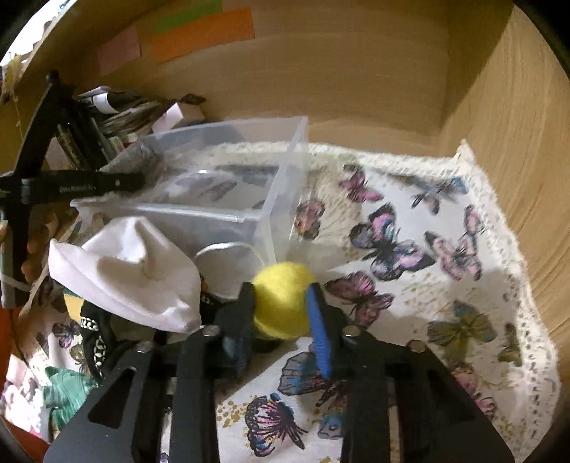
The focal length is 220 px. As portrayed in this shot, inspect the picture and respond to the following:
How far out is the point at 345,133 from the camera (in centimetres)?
33.9

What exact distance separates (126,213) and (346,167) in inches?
9.77

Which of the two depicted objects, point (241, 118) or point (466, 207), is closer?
point (466, 207)

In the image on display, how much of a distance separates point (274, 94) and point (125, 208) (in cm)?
29.6

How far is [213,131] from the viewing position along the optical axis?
24.9 cm

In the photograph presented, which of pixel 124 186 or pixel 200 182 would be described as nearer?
pixel 124 186

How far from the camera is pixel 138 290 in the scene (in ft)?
0.334

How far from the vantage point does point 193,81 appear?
0.308 meters

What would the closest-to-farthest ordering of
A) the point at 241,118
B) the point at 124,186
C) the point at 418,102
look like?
the point at 124,186 < the point at 418,102 < the point at 241,118

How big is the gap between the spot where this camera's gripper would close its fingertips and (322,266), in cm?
6.2

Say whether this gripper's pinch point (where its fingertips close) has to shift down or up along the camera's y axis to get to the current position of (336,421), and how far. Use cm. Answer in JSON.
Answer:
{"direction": "down", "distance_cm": 6.8}

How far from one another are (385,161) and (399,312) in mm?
211

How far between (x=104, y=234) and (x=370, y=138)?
392 millimetres

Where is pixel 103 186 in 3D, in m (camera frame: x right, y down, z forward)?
(-0.153, -0.043, 0.143)

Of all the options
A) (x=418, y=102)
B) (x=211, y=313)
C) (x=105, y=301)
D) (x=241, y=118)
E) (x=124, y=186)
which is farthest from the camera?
(x=241, y=118)

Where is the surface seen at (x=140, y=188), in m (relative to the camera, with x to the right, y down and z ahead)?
(-0.157, -0.054, 0.209)

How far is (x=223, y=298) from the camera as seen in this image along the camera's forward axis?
164mm

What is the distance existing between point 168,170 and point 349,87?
0.323 m

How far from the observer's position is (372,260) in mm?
177

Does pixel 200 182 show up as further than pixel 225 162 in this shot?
No

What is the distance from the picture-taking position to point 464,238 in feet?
0.548

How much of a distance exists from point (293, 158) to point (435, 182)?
0.671 ft

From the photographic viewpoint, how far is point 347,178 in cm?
24.6

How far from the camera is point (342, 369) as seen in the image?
61mm

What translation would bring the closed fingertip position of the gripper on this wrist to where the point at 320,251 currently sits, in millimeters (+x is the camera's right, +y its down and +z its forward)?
(34, -23, 61)

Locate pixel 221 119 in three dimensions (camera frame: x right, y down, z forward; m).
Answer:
(-0.109, -0.219, 0.361)

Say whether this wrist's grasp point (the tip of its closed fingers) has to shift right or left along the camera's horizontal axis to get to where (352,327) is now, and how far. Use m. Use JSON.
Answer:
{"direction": "right", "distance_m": 0.028}
